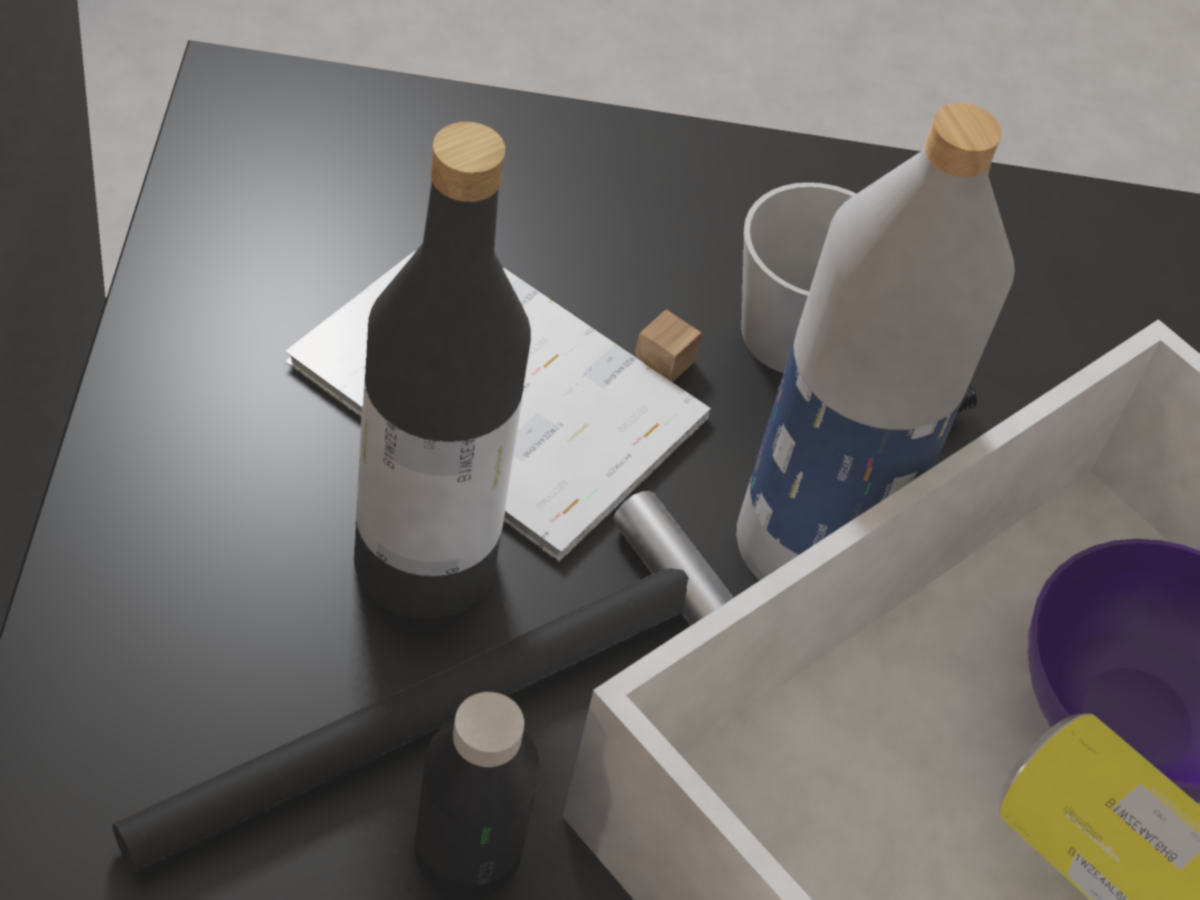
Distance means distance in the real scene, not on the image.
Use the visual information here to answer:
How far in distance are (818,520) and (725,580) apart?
0.082m

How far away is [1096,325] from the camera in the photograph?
1.238 metres

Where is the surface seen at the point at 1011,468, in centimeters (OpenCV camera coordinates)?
(21.6, 1.0, 104.8)

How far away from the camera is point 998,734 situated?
1.041m

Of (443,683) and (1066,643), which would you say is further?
(1066,643)

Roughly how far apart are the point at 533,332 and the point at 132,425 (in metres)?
0.234

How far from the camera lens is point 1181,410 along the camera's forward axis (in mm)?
1081

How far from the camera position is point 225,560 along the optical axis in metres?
1.048

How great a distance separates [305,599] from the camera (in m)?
1.040

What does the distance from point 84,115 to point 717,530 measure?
21.87 inches

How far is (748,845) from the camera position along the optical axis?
2.791 feet

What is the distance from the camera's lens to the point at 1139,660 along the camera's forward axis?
3.527 feet

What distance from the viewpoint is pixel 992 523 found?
1.097 meters

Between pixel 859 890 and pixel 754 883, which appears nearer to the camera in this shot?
pixel 754 883

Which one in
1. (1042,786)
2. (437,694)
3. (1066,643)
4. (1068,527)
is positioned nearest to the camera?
(1042,786)

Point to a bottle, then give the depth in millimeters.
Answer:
(442, 396), 899 millimeters

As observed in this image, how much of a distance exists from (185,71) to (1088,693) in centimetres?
67.6

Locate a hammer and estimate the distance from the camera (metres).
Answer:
(439,693), 0.986 metres

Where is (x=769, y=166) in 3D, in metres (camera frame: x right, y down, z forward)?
(0.109, -0.183, 1.288)
